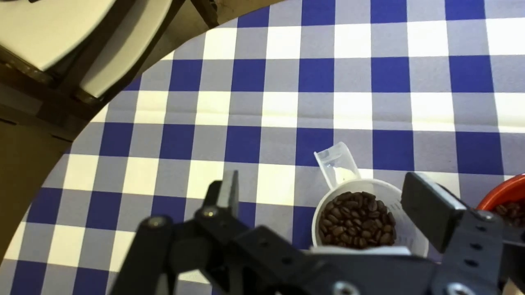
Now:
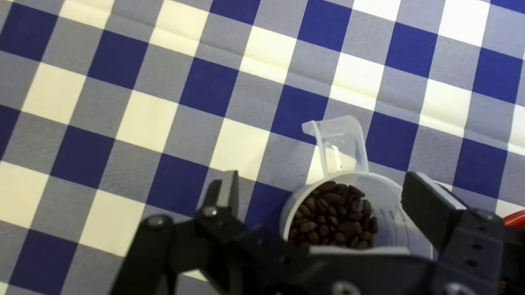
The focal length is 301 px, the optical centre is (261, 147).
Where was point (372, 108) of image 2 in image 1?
[370, 127]
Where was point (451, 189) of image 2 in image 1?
[457, 176]
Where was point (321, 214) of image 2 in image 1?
[347, 219]
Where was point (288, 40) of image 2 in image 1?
[292, 95]
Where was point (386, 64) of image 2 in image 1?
[372, 90]
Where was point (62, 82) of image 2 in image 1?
[144, 167]
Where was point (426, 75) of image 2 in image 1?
[408, 90]
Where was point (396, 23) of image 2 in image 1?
[372, 58]
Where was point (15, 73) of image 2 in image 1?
[114, 168]
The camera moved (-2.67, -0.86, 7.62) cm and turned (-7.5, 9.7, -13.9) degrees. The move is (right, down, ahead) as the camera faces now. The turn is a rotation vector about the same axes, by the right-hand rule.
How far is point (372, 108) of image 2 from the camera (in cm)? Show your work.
In image 1: (370, 127)
Lens distortion: small
Corrected for the turn = (370, 127) rotated by (7.5, -9.7, 13.9) degrees = (323, 109)
Shift in x = 323 - 372 = -49 px
Pixels from centre = 323 - 261 = 62 px
Depth = (focal length × move right - pixels from centre × move ahead) / shift = (301 × (-2.67) - 62 × 7.62) / (-49) = (-803.67 - 472.44) / (-49) = -1276.11 / (-49) = 26.0 cm
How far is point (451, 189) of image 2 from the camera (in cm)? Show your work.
In image 1: (457, 176)
Lens distortion: small
Corrected for the turn = (457, 176) rotated by (7.5, -9.7, 13.9) degrees = (383, 172)
Shift in x = 383 - 451 = -68 px
Pixels from centre = 383 - 261 = 122 px
Depth = (focal length × move right - pixels from centre × move ahead) / shift = (301 × (-2.67) - 122 × 7.62) / (-68) = (-803.67 - 929.64) / (-68) = -1733.31 / (-68) = 25.5 cm
